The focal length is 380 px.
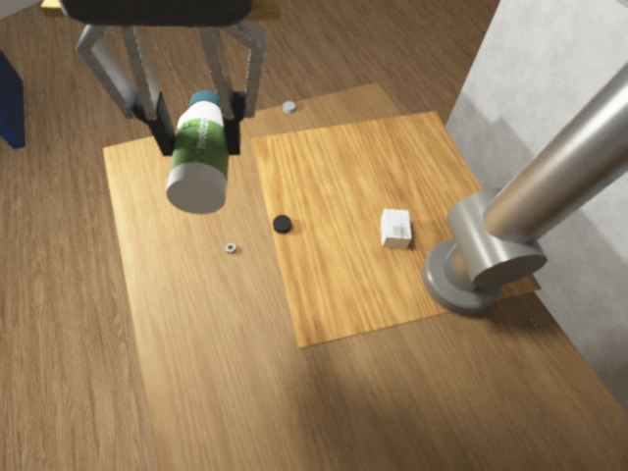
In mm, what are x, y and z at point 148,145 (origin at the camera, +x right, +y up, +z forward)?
(-351, 190, 804)

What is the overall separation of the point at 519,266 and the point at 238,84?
1.89 metres

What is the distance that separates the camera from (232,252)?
2.210 feet

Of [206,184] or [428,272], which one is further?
[428,272]

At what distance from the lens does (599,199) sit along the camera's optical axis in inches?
32.50

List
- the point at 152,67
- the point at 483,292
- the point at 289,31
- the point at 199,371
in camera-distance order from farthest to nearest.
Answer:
1. the point at 289,31
2. the point at 483,292
3. the point at 199,371
4. the point at 152,67

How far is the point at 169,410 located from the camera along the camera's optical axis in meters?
0.54

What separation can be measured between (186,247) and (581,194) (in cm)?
58.7

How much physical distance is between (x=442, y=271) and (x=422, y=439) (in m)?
0.26

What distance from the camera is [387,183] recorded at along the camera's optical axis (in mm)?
774

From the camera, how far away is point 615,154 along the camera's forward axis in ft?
1.18

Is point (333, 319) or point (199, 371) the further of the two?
point (333, 319)

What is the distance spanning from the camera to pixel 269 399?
1.824 ft

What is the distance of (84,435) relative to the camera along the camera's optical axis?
1166 millimetres

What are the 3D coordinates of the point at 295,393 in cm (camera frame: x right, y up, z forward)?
(-2.7, -23.5, 56.2)

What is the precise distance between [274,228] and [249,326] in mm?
184

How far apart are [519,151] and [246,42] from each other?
3.142 feet

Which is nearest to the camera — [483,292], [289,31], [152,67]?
[152,67]

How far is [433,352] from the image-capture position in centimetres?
60.1

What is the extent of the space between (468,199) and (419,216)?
198 mm

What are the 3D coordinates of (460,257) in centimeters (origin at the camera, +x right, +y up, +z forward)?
(22.2, -3.3, 57.4)

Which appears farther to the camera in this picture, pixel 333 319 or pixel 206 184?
pixel 333 319

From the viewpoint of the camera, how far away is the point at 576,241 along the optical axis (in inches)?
35.85
